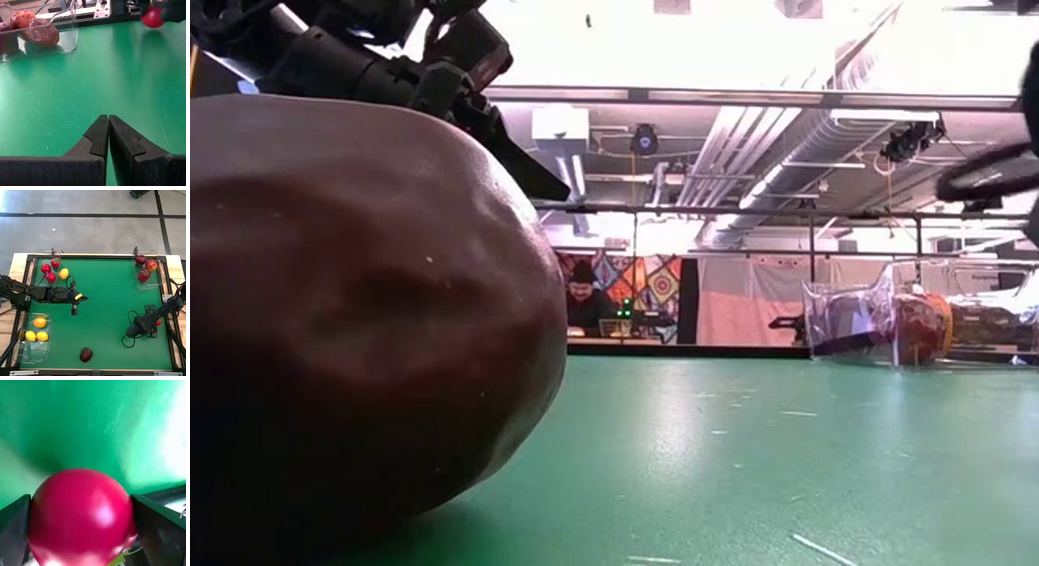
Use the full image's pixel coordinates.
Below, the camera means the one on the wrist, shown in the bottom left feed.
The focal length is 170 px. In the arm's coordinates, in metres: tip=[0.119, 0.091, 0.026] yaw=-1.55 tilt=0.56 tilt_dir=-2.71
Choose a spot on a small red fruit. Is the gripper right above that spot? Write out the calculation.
Small red fruit: at (80, 517)
Spot straight below the gripper: (85, 500)
Offset right in the image ≈ -0.011 m
Offset up in the image ≈ 0.018 m (as if seen from straight overhead; perspective puts the point's pixel below the landing spot)
Image right, in the arm's axes = (cos(yaw), sin(yaw)) = (cos(-1.55), sin(-1.55)) = (0.021, -1.000)
Image up, in the arm's axes = (-sin(yaw), cos(yaw)) = (1.000, 0.021)
Move = offset right × image right + offset up × image up = -0.011 × (0.021, -1.000) + 0.018 × (1.000, 0.021) = (0.018, 0.011) m
New position = tip + move = (0.119, 0.091) + (0.018, 0.011) = (0.137, 0.102) m
Length of the move = √(0.018² + 0.011²) = 0.021 m
Lined up (within 0.02 m)? 0.021 ≥ 0.02, so no
